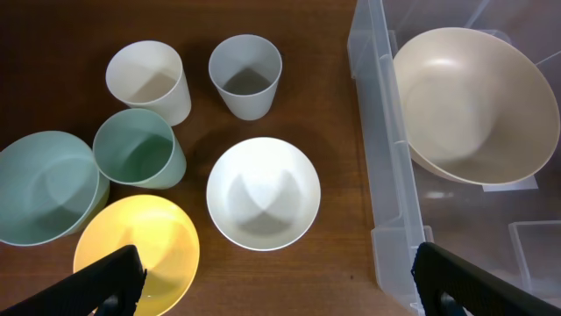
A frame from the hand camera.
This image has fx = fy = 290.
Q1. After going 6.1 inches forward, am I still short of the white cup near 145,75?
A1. Yes

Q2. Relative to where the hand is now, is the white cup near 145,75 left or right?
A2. left

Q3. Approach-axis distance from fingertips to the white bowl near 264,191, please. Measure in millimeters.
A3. 221

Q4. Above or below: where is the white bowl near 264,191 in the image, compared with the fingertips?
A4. Above

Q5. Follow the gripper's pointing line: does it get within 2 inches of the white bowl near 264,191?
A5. No

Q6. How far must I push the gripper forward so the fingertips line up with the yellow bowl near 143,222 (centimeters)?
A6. 18.8

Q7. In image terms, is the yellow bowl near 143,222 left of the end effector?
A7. Yes

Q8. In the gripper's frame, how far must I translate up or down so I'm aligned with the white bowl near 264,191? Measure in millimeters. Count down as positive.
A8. 115

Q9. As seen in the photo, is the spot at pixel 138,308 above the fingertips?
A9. No

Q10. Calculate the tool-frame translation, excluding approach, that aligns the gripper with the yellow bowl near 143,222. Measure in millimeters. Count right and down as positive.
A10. [-158, 136]

